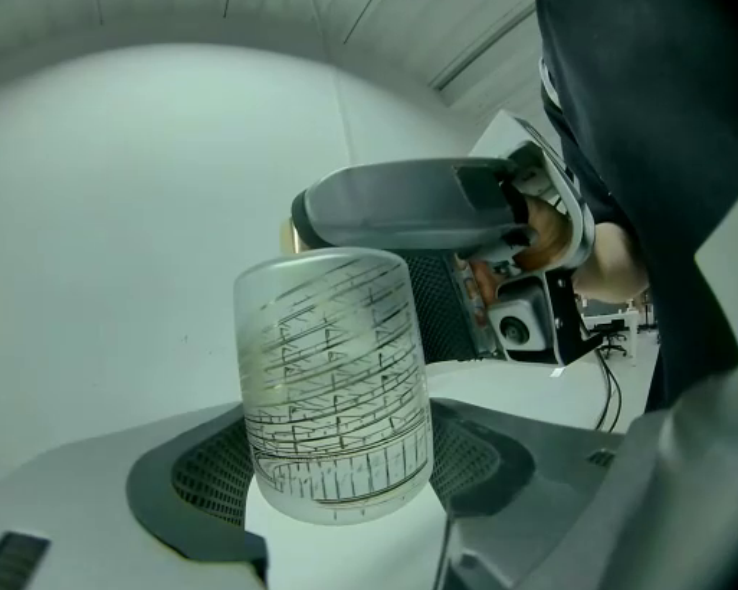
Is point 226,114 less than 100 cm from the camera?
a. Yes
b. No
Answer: a
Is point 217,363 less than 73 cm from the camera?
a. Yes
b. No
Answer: a
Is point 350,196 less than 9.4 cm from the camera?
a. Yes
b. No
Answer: a
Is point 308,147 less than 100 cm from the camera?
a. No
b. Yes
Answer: b
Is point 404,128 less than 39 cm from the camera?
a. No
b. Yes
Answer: a
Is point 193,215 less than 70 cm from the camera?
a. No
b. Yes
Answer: b
